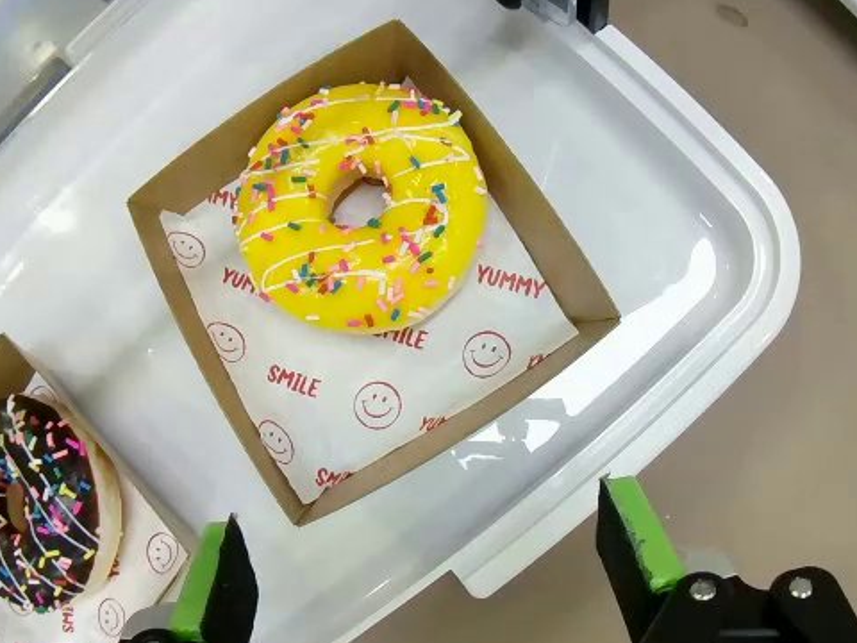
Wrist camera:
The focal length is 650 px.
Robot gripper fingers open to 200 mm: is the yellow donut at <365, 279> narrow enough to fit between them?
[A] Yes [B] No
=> [A]
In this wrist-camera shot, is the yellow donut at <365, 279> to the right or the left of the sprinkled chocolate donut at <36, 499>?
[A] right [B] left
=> [A]
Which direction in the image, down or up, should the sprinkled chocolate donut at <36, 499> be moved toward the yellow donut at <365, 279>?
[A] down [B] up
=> [B]
